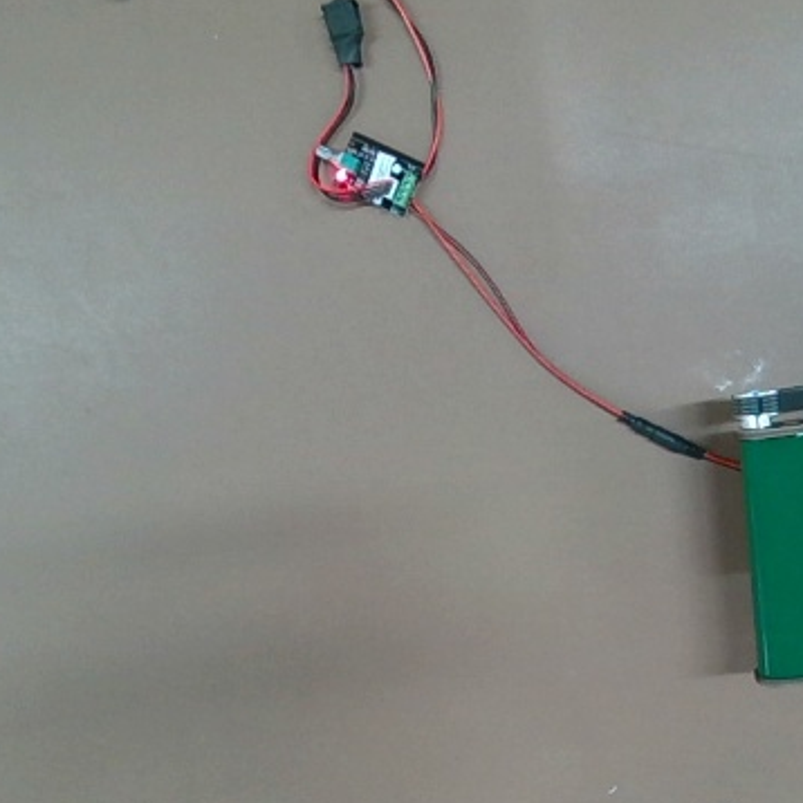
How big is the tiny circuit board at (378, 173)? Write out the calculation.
Actual span ≈ 5.0 cm
Edge pixels: (342, 155), (414, 192)
Apparent span = √((414 − 342)² + (192 − 155)²) = 81 px
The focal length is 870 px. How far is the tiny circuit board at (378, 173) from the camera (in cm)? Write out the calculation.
Depth = focal length × actual span / apparent span = 870 × 5.0 / 81 = 53.7 cm
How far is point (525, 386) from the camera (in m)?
0.57
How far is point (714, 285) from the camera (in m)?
0.55
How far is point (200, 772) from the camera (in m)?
0.63
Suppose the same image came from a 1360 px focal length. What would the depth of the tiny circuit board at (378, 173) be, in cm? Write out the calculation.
Depth = focal length × actual span / apparent span = 1360 × 5.0 / 81 = 84.0 cm
